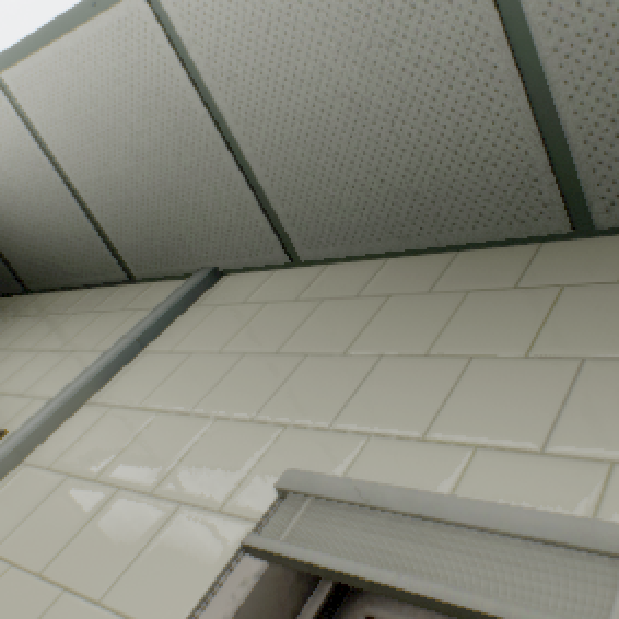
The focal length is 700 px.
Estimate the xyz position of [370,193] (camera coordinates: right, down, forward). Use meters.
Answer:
(0.18, -0.33, 1.97)

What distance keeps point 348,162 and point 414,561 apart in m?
1.20

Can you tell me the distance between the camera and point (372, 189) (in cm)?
196

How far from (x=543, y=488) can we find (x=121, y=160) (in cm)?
197

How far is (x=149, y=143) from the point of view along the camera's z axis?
7.89 ft

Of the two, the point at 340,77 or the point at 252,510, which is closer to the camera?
the point at 252,510

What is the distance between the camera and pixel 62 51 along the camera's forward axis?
92.9 inches

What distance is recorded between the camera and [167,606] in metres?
1.32

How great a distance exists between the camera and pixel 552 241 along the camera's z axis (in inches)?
68.6

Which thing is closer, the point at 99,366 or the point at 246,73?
the point at 246,73

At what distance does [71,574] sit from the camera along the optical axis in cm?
155

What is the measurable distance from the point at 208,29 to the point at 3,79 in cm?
116

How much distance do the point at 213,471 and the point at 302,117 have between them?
3.21ft

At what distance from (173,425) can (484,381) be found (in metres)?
0.86

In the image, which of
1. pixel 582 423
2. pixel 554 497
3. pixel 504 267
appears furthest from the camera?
pixel 504 267

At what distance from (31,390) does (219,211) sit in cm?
94

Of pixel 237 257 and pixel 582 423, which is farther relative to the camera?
pixel 237 257

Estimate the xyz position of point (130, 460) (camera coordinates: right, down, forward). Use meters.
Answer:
(-0.45, 0.38, 1.83)

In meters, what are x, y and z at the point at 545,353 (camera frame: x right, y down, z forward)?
(0.48, 0.09, 1.39)

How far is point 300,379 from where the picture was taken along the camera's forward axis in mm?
1766

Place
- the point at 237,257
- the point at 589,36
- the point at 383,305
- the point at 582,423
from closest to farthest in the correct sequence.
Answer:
the point at 582,423
the point at 589,36
the point at 383,305
the point at 237,257

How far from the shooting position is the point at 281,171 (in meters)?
2.13

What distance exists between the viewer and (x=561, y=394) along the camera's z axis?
1.28m
